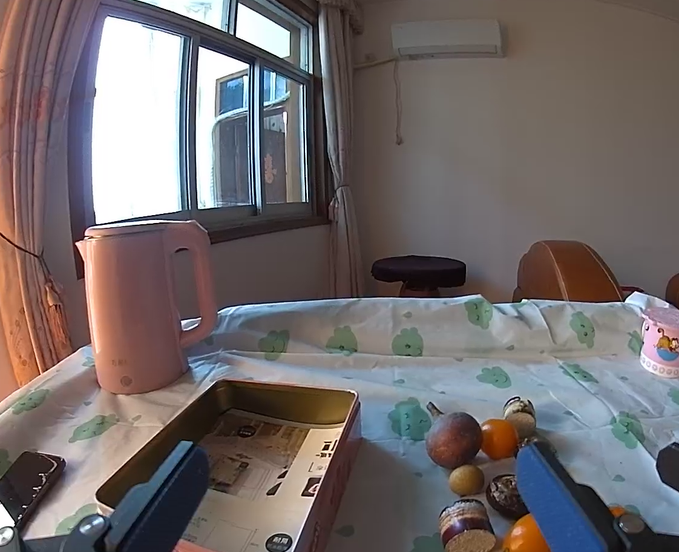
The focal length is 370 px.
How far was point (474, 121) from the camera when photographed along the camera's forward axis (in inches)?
93.44

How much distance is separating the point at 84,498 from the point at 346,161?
8.019ft

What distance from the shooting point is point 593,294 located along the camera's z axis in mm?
1178

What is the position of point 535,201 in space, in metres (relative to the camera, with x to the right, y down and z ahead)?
(1.348, -0.571, 2.310)

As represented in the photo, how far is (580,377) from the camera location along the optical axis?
0.398 meters

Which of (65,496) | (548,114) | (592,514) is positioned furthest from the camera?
(548,114)

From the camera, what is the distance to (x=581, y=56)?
1930 millimetres

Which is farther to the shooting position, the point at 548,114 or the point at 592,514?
the point at 548,114

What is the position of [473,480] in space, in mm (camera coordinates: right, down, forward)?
(99, 148, 229)

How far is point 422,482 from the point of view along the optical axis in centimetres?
25.3

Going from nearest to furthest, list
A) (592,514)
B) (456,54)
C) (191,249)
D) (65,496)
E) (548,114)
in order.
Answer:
1. (592,514)
2. (65,496)
3. (191,249)
4. (548,114)
5. (456,54)

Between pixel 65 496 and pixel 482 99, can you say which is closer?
pixel 65 496

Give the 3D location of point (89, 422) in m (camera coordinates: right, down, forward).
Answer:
(-0.299, 0.156, 0.338)

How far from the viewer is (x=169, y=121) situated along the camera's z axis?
4.573 ft

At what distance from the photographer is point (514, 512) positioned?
196 millimetres

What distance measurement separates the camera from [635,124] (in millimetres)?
1868

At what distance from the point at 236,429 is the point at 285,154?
2.198 meters

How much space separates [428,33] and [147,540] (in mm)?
2952

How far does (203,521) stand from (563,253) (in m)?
1.623

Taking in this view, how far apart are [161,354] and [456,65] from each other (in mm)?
2746

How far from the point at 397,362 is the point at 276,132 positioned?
2.064m

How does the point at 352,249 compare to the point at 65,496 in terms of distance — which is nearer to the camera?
the point at 65,496

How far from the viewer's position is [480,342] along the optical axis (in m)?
0.493
